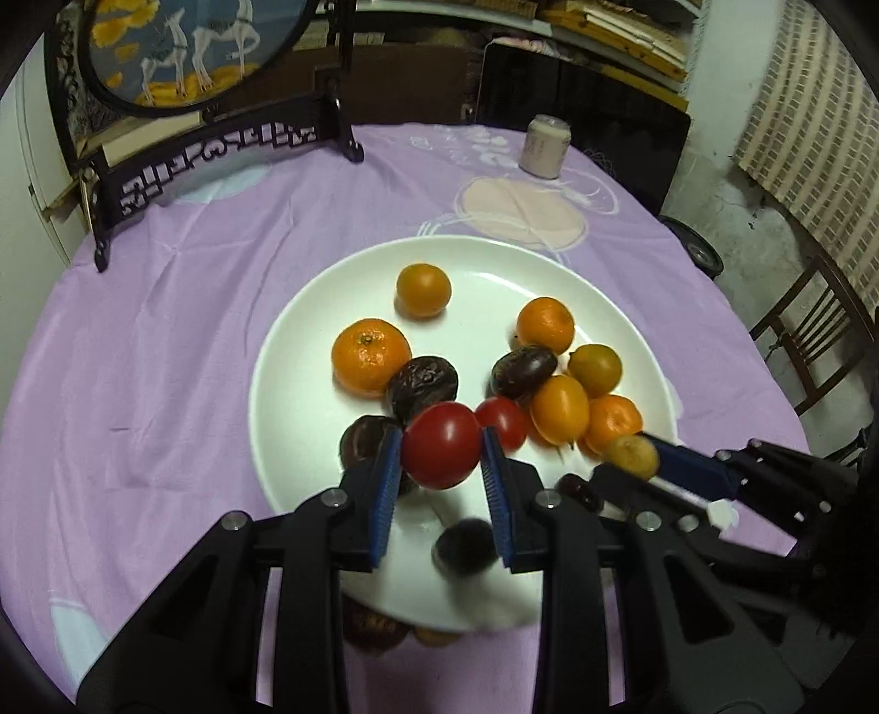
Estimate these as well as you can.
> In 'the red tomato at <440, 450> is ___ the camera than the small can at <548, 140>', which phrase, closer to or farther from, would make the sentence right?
closer to
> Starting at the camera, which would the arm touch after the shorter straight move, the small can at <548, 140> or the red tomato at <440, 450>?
the red tomato
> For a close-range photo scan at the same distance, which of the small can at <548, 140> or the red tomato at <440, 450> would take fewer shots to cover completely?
the red tomato
